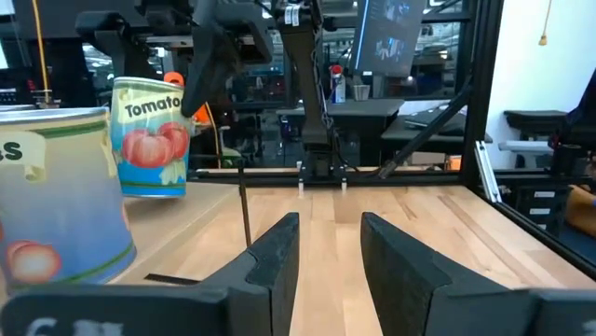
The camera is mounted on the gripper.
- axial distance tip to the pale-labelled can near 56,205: 0.042m
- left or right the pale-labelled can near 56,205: left
